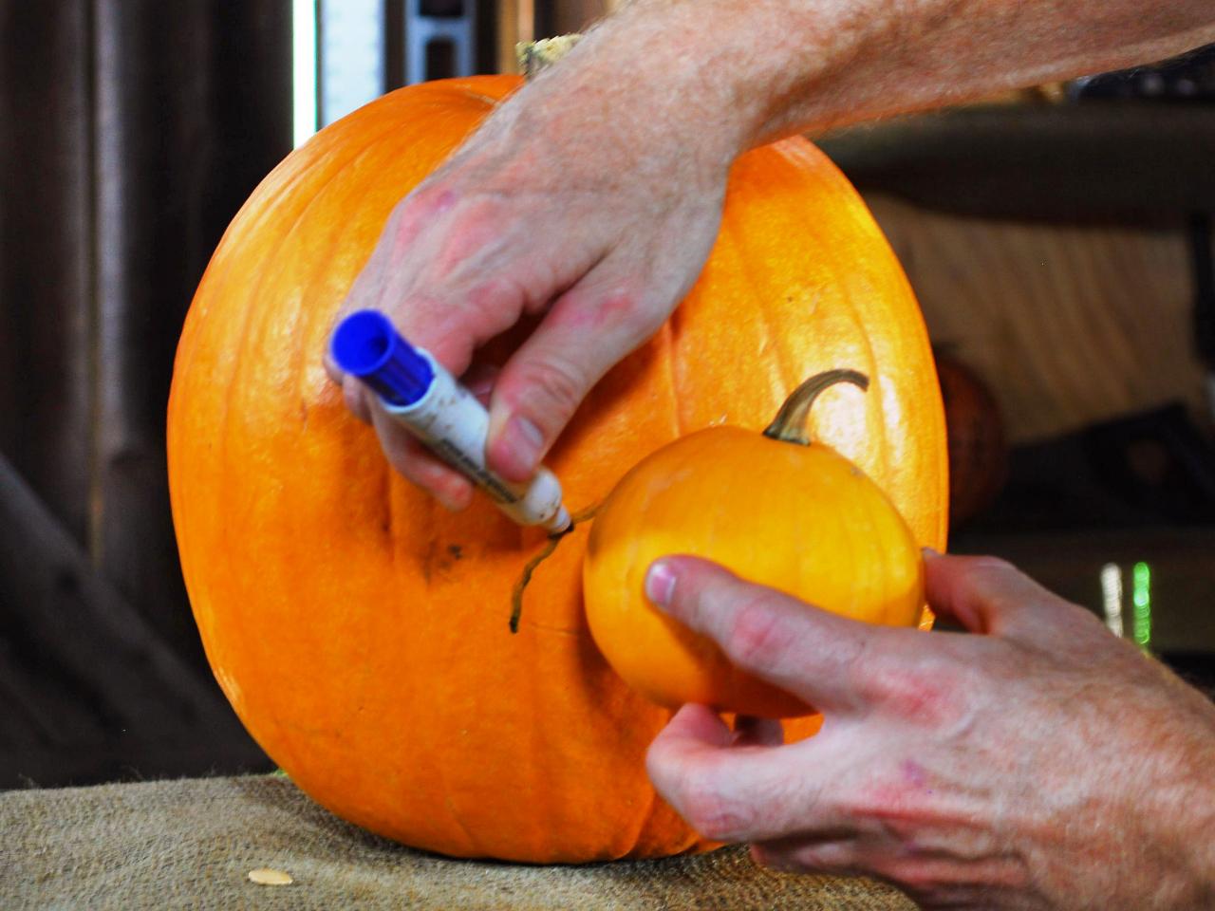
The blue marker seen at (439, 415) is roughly 0.02 meters across.
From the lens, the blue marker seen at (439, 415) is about 0.61 meters away.
